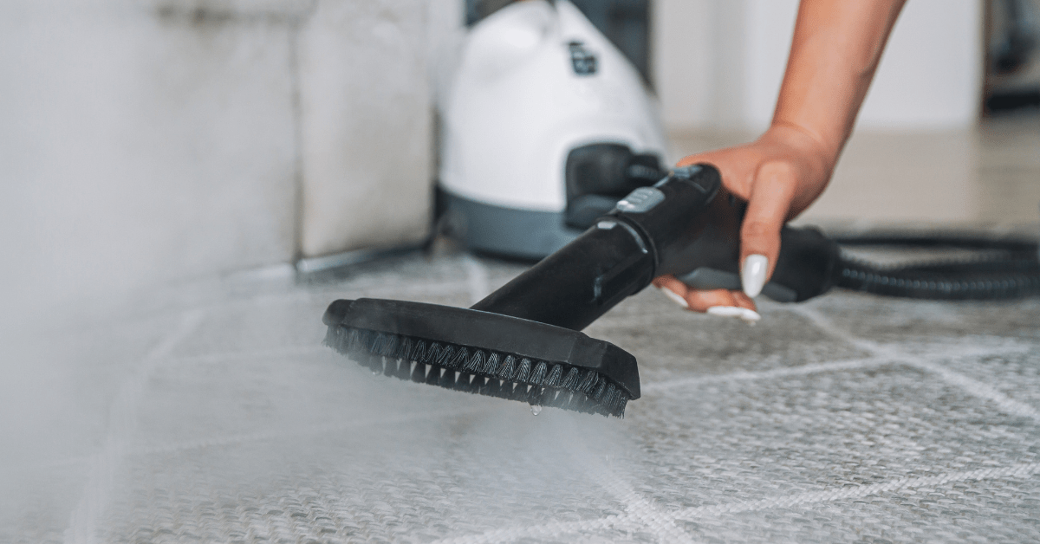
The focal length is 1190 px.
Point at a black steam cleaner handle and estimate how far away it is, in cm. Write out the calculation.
Position in the image: (656, 249)
Opposite edges: (472, 308), (834, 242)
Apparent span = sqrt((834 - 472)^2 + (308 - 242)^2) = 368 px
Actual span: about 28.4 cm
Distance from the camera = focal length * actual span / apparent span = 1190 * 28.4 / 368 = 91.8 cm
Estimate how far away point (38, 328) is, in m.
1.162
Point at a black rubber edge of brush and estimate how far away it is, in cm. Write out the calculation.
Position in the image: (484, 355)
Opposite edges: (322, 320), (638, 386)
Apparent span = sqrt((638 - 322)^2 + (386 - 320)^2) = 323 px
Actual span: about 20.9 cm
Distance from the camera = focal length * actual span / apparent span = 1190 * 20.9 / 323 = 77.0 cm
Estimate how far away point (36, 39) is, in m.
1.117
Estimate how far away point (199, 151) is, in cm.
133.6
